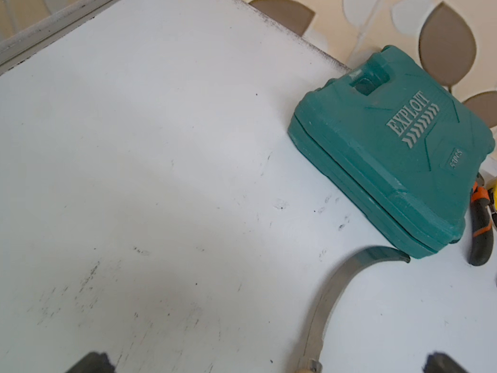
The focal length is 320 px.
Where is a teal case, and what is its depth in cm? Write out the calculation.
Position in the image: (388, 135)
Endpoints: (334, 79), (465, 210)
Apparent size = √((465 - 334)² + (210 - 79)²) = 185 px
Real size ≈ 17.9 cm
Distance from the camera = focal length × real size / apparent size = 320 × 17.9 / 185 = 31.0 cm
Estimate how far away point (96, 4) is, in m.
0.395
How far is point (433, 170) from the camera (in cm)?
32.3
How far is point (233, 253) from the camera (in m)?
0.255
